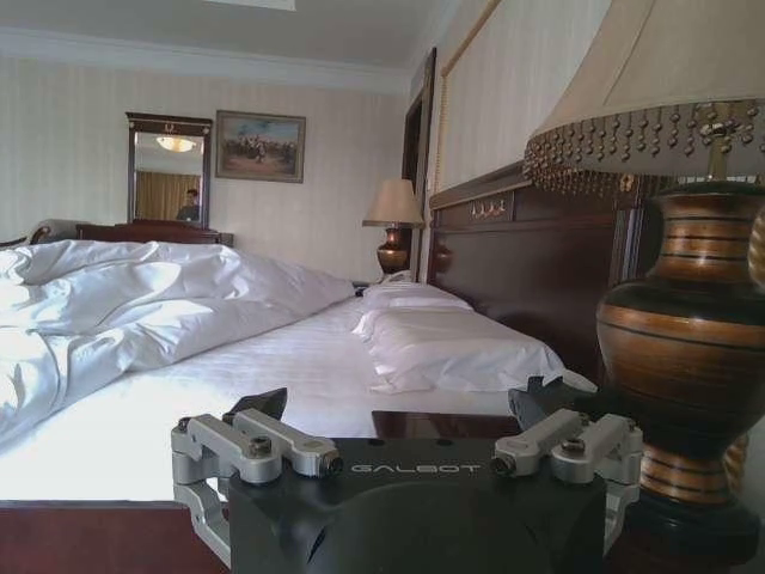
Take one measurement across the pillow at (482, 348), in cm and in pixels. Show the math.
Actual size ≈ 47.8 cm
Edges: (370, 350), (548, 347)
Apparent size = √((548 − 370)² + (350 − 347)²) = 178 px
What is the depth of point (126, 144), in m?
4.183
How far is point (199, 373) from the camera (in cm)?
105.9
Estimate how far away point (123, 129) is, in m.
4.168
